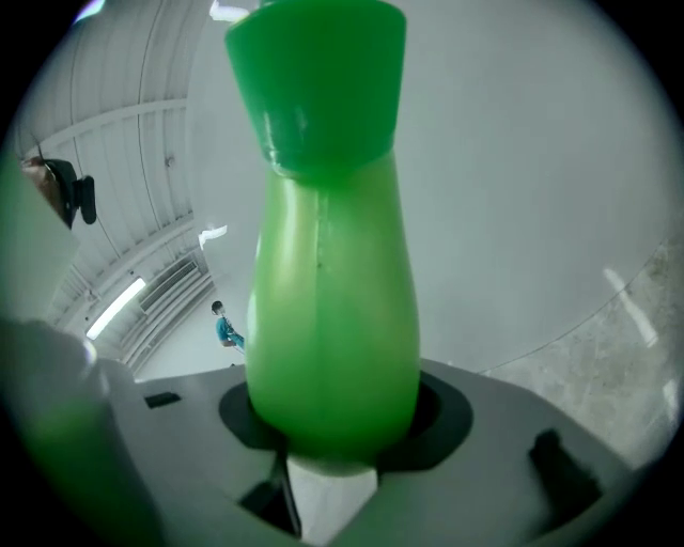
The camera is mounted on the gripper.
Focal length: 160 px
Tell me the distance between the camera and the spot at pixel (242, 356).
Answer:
8.1 feet
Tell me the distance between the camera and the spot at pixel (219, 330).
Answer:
5.8 feet
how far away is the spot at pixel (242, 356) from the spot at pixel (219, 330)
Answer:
3.5 feet
